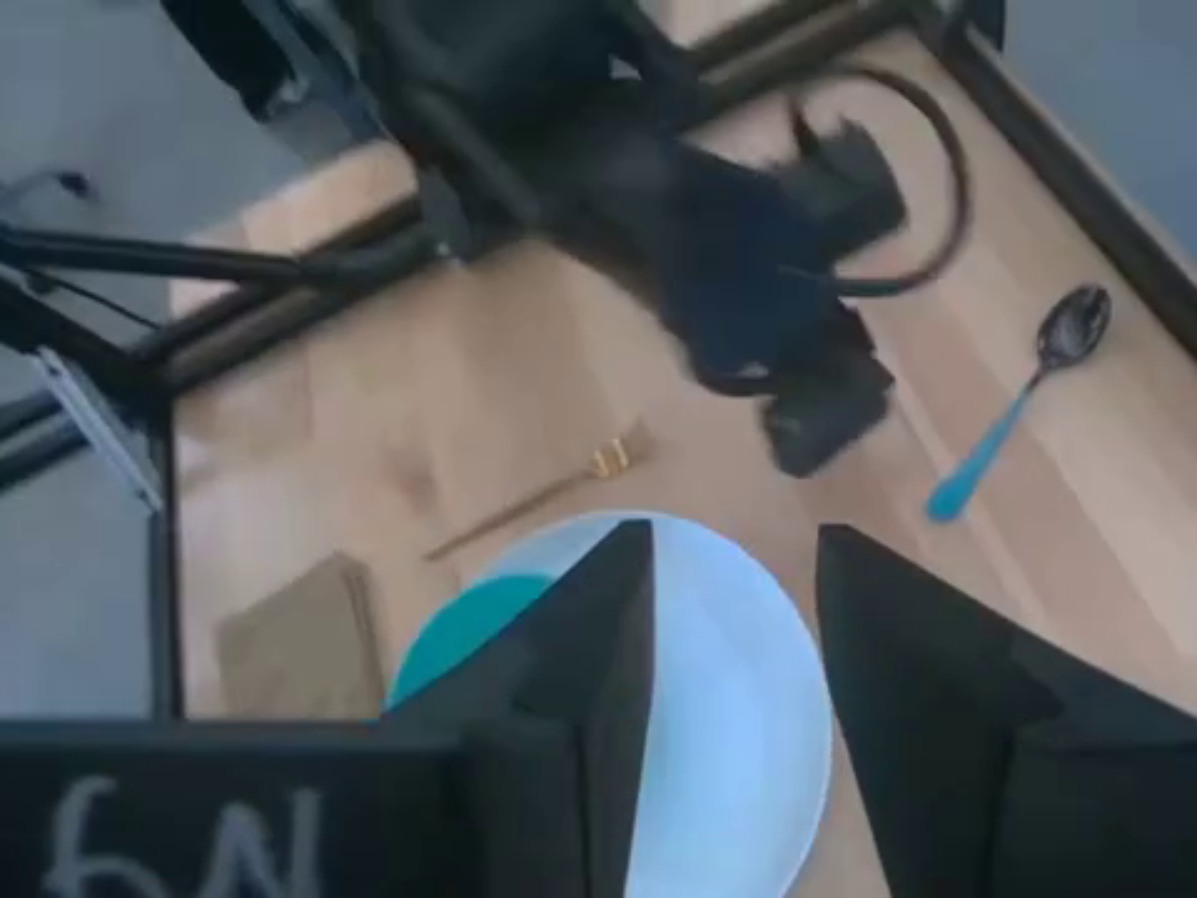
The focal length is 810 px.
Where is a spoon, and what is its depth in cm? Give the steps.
Location: (1071, 333)
Edge pixels: (944, 521), (1099, 288)
Size in pixels = √((1099 - 944)² + (521 - 288)²) = 280 px
Physical size ≈ 16.9 cm
Distance from the camera = focal length · physical size / size in pixels = 810 · 16.9 / 280 = 48.9 cm
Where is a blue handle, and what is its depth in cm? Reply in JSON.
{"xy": [953, 490], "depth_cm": 48.0}
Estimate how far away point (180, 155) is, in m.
2.430
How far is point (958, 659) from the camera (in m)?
0.068
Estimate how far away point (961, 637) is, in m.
0.073
